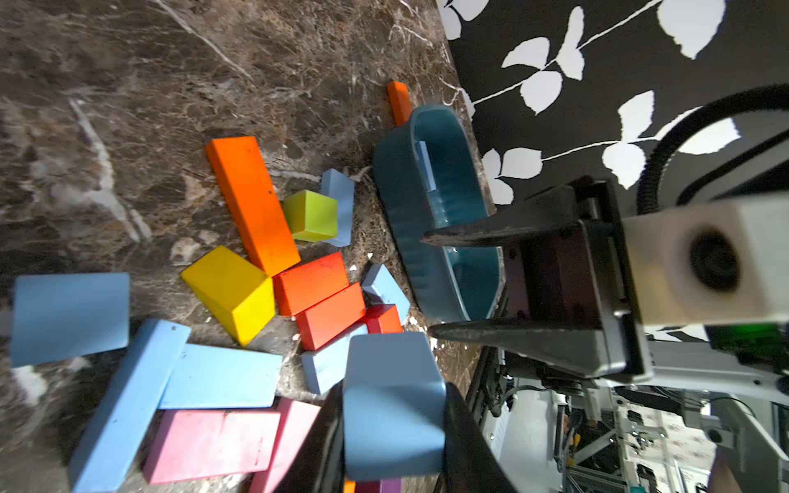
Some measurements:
Say the blue block at 105,452 is blown rightward. Does it drift toward the edge or the middle of the image?
The middle

In a horizontally flipped copy of this photo, which side of the red block at 330,317 would the blue block at 105,452 be on: left or right?
Right

After rotating the image 180 degrees, would the blue block at 105,452 be shown higher than the red block at 330,317?
Yes

In a nearest-first ordering of the blue block at 105,452 and the red block at 330,317 by distance from the camera, would placing the red block at 330,317 second be wrong or correct?
Correct

If something struck the matte sky-blue block at 218,377 on its left as seen in the photo, would the matte sky-blue block at 218,377 move toward the edge or the middle of the frame?
The middle

